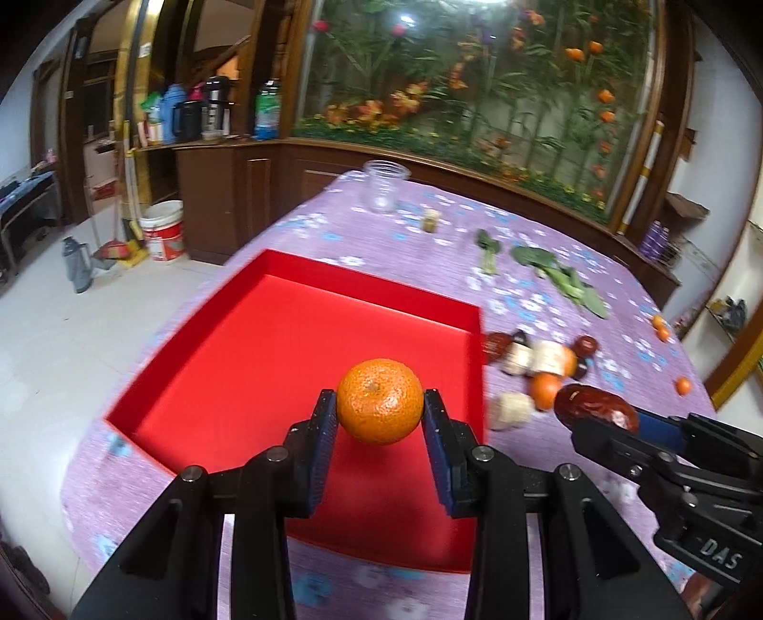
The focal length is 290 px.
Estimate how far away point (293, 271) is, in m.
0.300
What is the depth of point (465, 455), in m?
0.077
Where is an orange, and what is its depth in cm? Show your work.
Pixel: (380, 397)
Opposite edges: (336, 401), (423, 401)
Span in the image = 423 - 336 = 87 px
Actual span ≈ 3.4 cm
Distance from the camera = focal length * actual span / span in the image = 290 * 3.4 / 87 = 11.3 cm
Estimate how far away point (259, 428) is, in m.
0.179
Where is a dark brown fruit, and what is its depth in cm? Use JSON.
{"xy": [576, 401], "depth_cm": 11.4}
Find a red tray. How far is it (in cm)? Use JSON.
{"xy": [247, 366], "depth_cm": 21.5}
